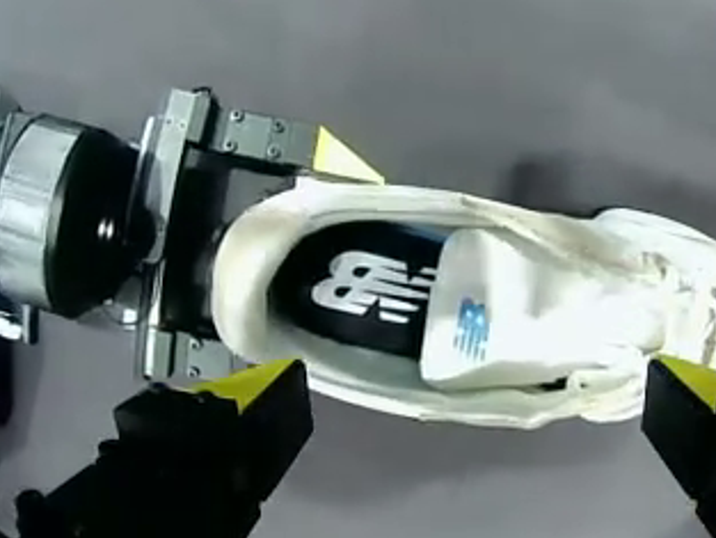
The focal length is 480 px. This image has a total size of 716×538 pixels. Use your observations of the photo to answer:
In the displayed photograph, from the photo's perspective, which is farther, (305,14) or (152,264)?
(305,14)

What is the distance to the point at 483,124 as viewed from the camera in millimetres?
248

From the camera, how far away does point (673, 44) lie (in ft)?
0.755

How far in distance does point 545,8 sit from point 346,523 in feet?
1.109

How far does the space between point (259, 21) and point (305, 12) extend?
2.8cm

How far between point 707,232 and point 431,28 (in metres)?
0.212

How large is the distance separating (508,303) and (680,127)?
0.588 ft

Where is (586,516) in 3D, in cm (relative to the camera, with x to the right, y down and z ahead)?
(13.8, 17.3, 26.9)

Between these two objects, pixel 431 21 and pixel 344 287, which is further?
pixel 431 21

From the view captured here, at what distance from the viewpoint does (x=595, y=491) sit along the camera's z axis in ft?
0.874

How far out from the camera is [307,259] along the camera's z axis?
21.8 centimetres

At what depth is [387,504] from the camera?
0.908 ft

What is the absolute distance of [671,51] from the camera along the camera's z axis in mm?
231

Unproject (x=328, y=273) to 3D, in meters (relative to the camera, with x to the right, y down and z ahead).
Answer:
(-0.014, 0.002, 0.219)

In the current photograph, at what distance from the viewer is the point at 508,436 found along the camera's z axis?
266 mm

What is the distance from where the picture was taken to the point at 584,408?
0.171 meters

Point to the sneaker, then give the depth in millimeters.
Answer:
(513,307), 173 millimeters

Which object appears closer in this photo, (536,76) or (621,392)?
(621,392)
